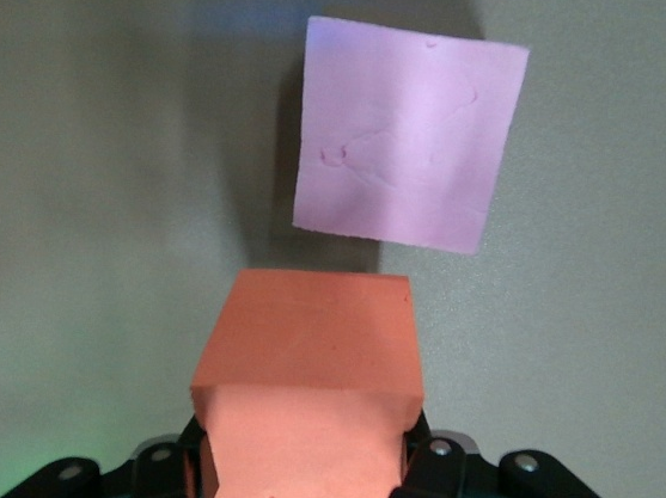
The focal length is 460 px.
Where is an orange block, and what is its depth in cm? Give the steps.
Position in the image: (307, 382)
Opposite edges: (193, 394), (422, 394)
Size in pixels = 422 - 193 = 229 px
Real size: about 6.0 cm
Distance = focal length * real size / size in pixels = 460 * 6.0 / 229 = 12.1 cm
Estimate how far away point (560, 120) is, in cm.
18.4
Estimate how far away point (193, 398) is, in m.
0.123
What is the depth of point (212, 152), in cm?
20.5
